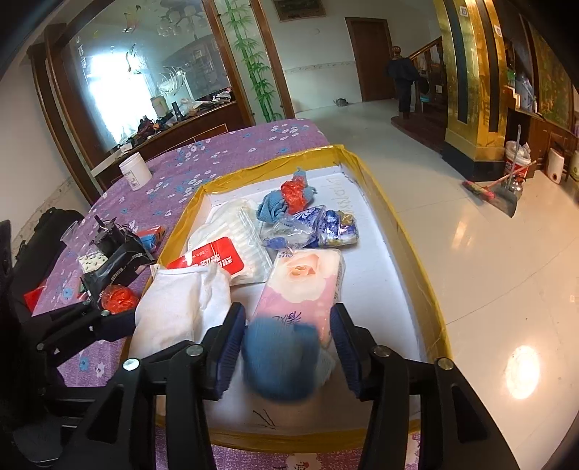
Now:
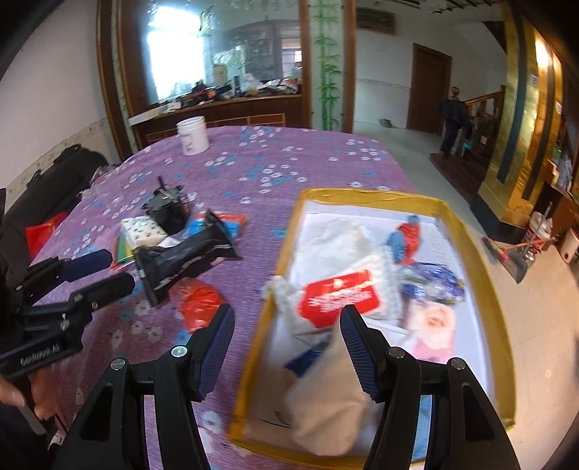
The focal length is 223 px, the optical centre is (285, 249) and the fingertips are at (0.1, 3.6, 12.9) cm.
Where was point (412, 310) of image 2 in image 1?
[275, 264]
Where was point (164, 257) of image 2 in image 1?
[97, 275]
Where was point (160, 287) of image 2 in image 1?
[100, 299]
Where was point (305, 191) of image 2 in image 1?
[201, 187]
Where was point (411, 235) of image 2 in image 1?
[291, 190]
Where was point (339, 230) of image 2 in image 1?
[224, 210]
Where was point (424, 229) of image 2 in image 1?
[326, 180]
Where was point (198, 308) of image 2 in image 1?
[115, 305]
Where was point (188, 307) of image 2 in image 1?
[109, 306]
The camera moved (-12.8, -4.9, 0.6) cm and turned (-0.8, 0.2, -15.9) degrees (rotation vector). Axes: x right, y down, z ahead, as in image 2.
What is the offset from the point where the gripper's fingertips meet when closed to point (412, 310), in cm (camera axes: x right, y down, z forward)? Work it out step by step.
Same point in image 1: (275, 264)
Lens distortion: too large to triangulate
Depth by eye ≈ 17.4 cm
Right of the camera ≈ 11.6 cm
Down from the camera ≈ 5.5 cm
Offset = (right, down, depth) - fingertips = (11.6, 5.5, 17.4) - (0.1, 3.6, 12.9) = (11.5, 1.9, 4.5) cm
Between the fingers? no
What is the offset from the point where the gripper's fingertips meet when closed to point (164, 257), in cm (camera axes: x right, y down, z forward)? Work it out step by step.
Same point in image 1: (97, 275)
Lens distortion: too large to triangulate
Depth by eye ≈ 21.8 cm
Right of the camera ≈ -13.3 cm
Down from the camera ≈ 0.9 cm
Offset = (right, down, depth) - fingertips = (-13.3, 0.9, 21.8) - (0.1, 3.6, 12.9) = (-13.4, -2.7, 8.9) cm
Between the fingers? no
